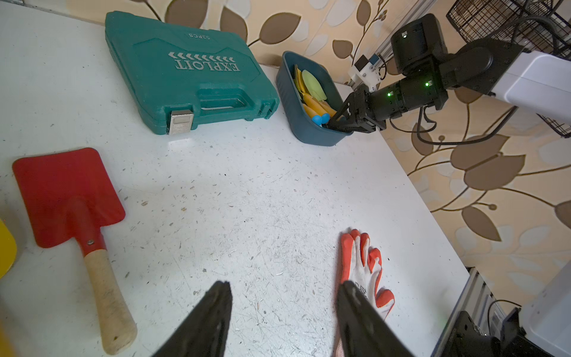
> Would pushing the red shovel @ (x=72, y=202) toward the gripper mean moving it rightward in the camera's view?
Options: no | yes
yes
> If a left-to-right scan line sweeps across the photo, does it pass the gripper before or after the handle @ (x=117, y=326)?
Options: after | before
after
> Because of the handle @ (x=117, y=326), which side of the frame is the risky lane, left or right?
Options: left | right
left
